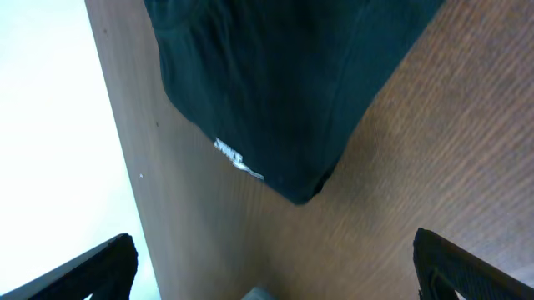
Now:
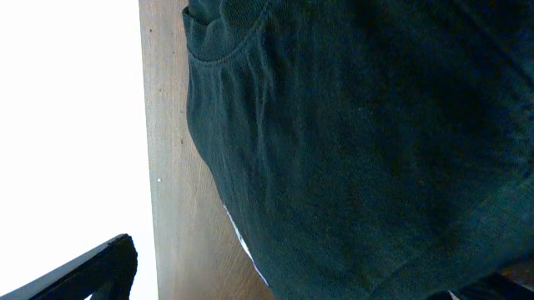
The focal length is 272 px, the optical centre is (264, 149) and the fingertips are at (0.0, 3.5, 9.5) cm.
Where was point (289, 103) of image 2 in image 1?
[243, 26]
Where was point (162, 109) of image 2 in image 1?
[130, 102]
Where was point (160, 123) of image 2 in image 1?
[132, 117]
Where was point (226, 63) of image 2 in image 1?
[192, 20]
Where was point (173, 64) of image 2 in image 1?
[135, 57]
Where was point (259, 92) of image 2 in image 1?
[221, 30]
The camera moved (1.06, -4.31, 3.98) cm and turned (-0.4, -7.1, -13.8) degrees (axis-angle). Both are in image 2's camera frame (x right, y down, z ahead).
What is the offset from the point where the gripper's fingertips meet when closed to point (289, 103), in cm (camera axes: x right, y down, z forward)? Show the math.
In image 1: (243, 26)
Lens distortion: small
With the camera's turn undone = (243, 26) rotated by (0.4, 7.1, 13.8) degrees = (307, 26)
Shift in y = 26 - 103 = -77 px
Pixels from centre = 26 - 149 = -123 px
Depth = (focal length * move down - pixels from centre * move ahead) / shift = (272 * (-4.31) - (-123) * 3.98) / (-77) = (-1172.32 - (-489.54)) / (-77) = -682.78 / (-77) = 8.9 cm
Right of the camera = (x - centre x) * depth / focal length = (289 - 264) * 8.9 / 272 = 0.8 cm
Down from the camera = (y - centre y) * depth / focal length = (103 - 149) * 8.9 / 272 = -1.5 cm
From the fingertips = (right, down, depth) - fingertips = (0.8, -1.5, 8.9) - (0.0, 3.5, 9.5) = (0.8, -5.0, -0.6) cm
If I closed now, would that point be between the fingertips? no
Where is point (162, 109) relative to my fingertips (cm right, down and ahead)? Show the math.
In image 1: (130, 102)
Lens distortion: small
With the camera's turn undone = (130, 102) rotated by (0.4, 7.1, 13.8) degrees = (183, 77)
Shift in y = 77 - 109 = -32 px
Pixels from centre = 77 - 149 = -72 px
Depth = (focal length * move down - pixels from centre * move ahead) / shift = (272 * (-4.31) - (-72) * 3.98) / (-32) = (-1172.32 - (-286.56)) / (-32) = -885.76 / (-32) = 27.7 cm
Right of the camera = (x - centre x) * depth / focal length = (162 - 264) * 27.7 / 272 = -10.4 cm
Down from the camera = (y - centre y) * depth / focal length = (109 - 149) * 27.7 / 272 = -4.1 cm
From the fingertips = (right, down, depth) - fingertips = (-10.4, -4.1, 27.7) - (0.0, 3.5, 9.5) = (-10.4, -7.6, 18.2) cm
If I closed now, would that point be between the fingertips? no
